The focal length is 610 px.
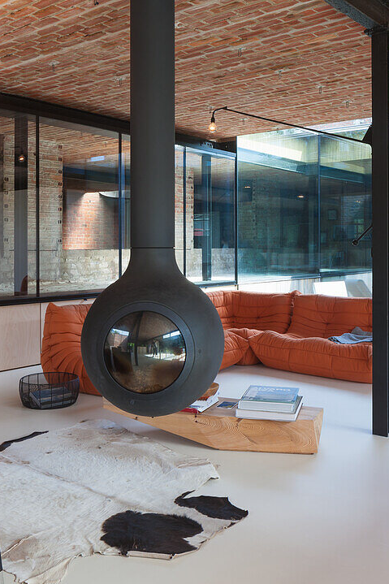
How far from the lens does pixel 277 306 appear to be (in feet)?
24.1

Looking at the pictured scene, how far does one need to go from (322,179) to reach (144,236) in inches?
300

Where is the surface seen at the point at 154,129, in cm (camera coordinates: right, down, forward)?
(-18, -75, 275)

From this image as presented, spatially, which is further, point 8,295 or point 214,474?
point 8,295

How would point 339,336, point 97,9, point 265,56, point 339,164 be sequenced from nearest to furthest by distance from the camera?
1. point 97,9
2. point 265,56
3. point 339,336
4. point 339,164

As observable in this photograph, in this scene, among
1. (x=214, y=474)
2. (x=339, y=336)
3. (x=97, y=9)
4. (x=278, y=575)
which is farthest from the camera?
(x=339, y=336)

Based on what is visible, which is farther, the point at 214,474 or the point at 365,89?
the point at 365,89

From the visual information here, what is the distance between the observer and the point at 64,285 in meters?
7.42

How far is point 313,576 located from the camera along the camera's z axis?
8.60ft

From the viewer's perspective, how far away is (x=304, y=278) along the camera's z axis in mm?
9978

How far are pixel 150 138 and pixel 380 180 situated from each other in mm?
2206

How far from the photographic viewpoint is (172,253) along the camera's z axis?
2863 millimetres

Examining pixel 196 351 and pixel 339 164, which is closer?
pixel 196 351

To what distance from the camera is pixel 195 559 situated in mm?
2769

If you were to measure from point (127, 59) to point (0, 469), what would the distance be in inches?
146

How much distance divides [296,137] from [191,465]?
742cm

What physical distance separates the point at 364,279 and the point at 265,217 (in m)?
1.89

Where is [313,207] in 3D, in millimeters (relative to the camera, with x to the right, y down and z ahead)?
(1958, -1400, 9934)

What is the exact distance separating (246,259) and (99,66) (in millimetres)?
4970

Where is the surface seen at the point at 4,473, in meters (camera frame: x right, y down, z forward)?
(-1.11, 1.06, 3.62)

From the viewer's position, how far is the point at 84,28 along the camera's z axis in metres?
4.67

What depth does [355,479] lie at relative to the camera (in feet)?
11.8

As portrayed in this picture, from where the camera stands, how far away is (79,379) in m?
5.40
